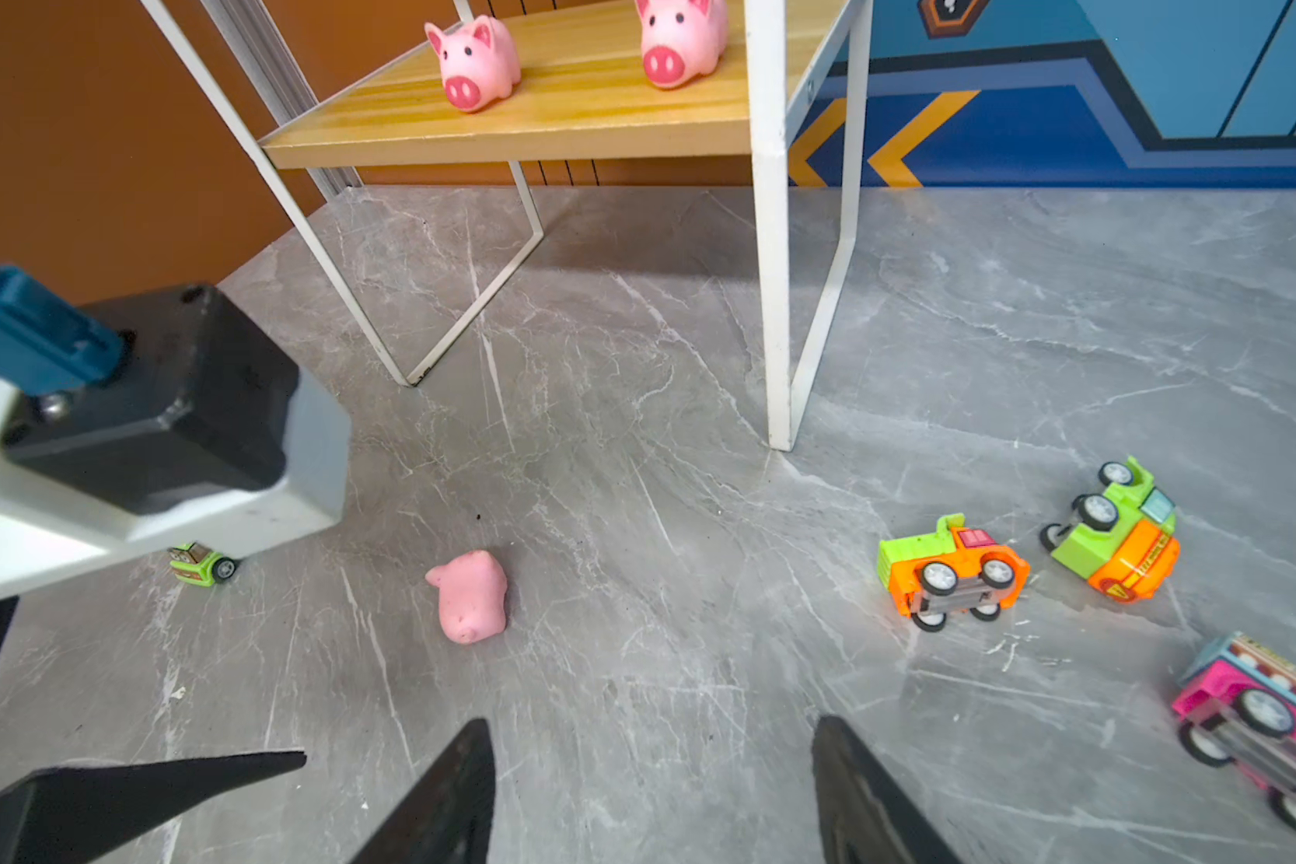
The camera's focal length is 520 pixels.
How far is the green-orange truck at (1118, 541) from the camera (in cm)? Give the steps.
True size ≈ 4.5 cm
Opposite edges: (1083, 579), (1163, 493)
Size in pixels = √((1163 - 1083)² + (579 - 493)²) = 117 px
Depth = focal length × true size / size in pixels = 520 × 4.5 / 117 = 20.0 cm
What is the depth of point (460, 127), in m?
0.23
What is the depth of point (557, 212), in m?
0.54
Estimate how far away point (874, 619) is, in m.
0.23
